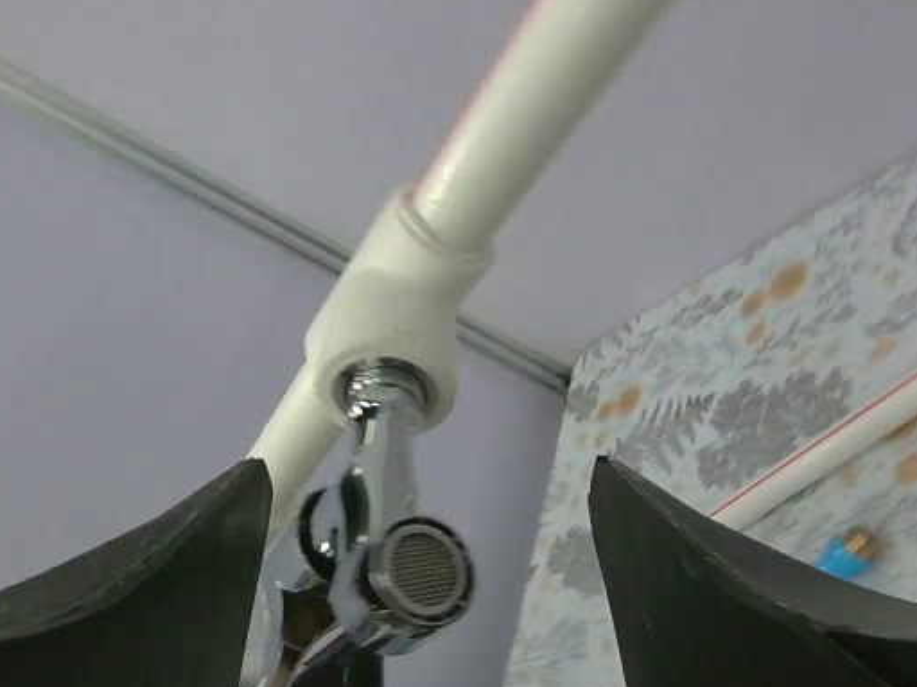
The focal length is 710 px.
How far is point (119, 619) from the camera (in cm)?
8.0
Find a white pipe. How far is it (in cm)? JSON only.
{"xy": [594, 9], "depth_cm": 14.7}
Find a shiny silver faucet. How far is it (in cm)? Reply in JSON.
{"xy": [383, 583], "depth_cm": 11.7}
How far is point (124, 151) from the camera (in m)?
0.80
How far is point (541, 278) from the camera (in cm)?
84.5
